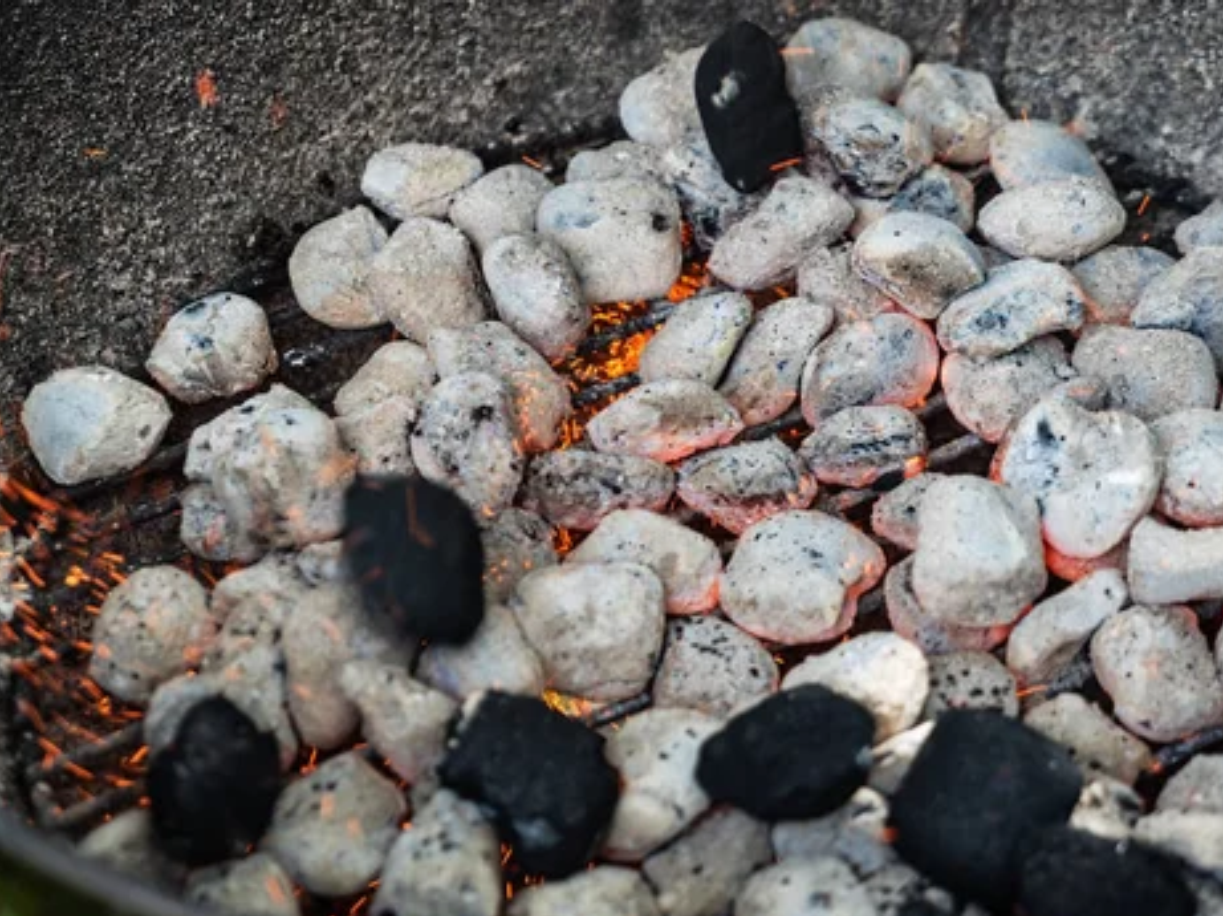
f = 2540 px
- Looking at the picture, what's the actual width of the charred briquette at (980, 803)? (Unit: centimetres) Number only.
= 4.9
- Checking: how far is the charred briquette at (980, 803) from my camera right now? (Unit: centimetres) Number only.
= 69.1
